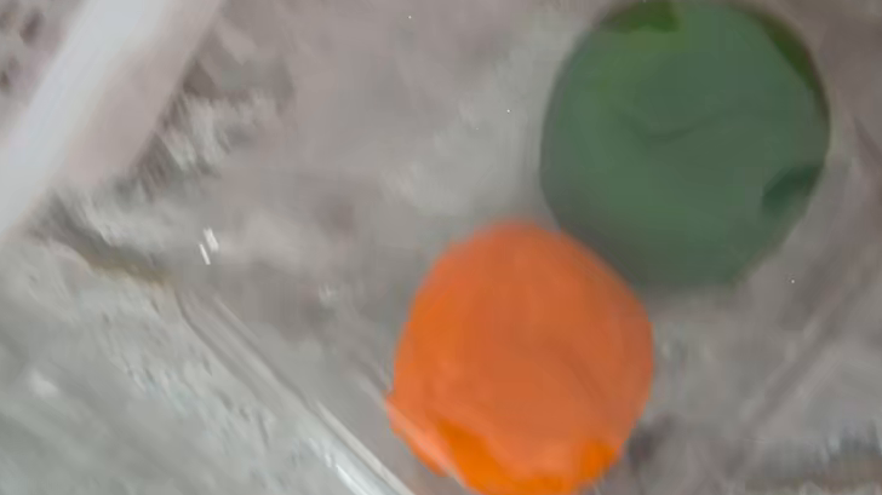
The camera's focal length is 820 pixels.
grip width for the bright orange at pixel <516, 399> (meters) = 0.059
